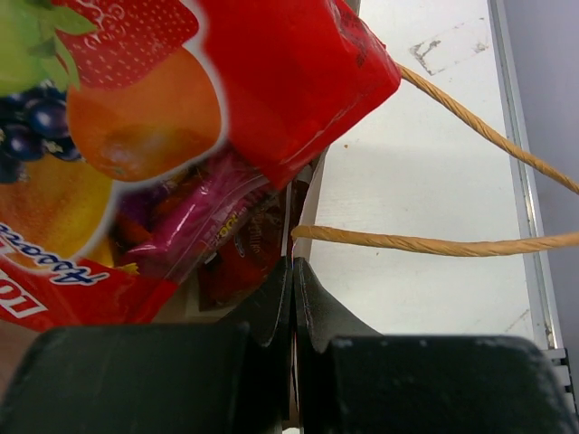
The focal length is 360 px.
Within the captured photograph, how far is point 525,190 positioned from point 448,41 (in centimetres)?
20.6

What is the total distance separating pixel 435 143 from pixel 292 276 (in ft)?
1.18

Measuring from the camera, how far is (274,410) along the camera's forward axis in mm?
63

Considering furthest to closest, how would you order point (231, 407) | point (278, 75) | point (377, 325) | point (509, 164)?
1. point (509, 164)
2. point (377, 325)
3. point (278, 75)
4. point (231, 407)

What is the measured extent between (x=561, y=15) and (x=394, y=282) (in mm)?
368

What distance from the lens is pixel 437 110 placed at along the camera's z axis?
1.391 feet

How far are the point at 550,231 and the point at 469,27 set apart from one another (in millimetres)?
270

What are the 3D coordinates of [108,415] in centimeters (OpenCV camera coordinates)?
(-1.5, 1.6, 2.9)

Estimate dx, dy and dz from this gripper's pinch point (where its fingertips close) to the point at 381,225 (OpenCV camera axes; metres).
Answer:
(0.096, -0.015, 0.251)

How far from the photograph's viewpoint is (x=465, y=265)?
399 millimetres

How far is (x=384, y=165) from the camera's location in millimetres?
411

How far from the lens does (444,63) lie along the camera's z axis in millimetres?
433

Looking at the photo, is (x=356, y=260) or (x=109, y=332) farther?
(x=356, y=260)

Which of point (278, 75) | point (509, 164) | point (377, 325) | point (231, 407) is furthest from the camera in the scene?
point (509, 164)

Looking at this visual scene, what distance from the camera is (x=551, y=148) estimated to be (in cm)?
42.3

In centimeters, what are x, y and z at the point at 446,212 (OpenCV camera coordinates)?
(17.1, -1.1, 40.6)

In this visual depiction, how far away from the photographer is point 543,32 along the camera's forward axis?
0.43m

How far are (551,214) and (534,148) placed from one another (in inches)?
3.49

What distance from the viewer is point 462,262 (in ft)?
1.31

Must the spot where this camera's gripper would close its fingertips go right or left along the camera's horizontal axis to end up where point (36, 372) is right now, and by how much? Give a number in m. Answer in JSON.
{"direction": "left", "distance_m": 0.021}

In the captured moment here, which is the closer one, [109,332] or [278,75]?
[109,332]

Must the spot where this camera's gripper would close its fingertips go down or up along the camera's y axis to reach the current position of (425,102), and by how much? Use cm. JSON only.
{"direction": "up", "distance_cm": 16.2}

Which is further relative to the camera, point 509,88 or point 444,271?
point 509,88

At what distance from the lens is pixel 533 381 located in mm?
31

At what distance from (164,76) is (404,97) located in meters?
0.38

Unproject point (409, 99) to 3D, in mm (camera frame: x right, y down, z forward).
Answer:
(135, -147, 424)

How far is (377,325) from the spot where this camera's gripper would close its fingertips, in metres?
0.27
